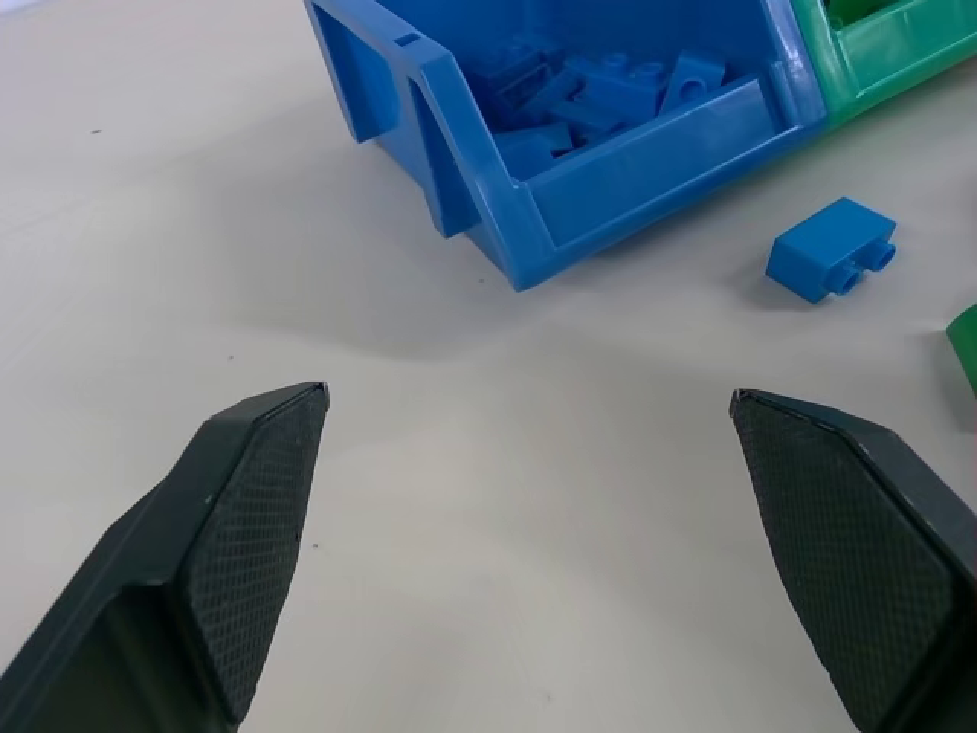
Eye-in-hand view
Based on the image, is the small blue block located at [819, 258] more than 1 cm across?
yes

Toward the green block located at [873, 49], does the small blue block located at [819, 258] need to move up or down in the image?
up

